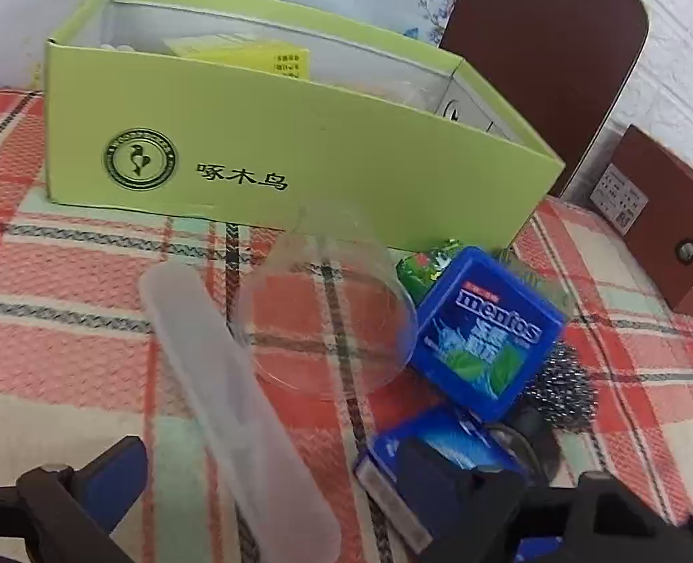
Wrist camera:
> the depth at the spot at pixel <292, 405>? Round it.
approximately 19 cm
> Tell me how far into the scene the spot at pixel <365, 114> sits, measured from the camera. Round it.
approximately 22 cm
> In this picture, how far from the camera is the spot at pixel <140, 65>? Round it.
approximately 18 cm
> What's the distance to the spot at pixel <250, 86> from the camera position? Round it.
approximately 20 cm
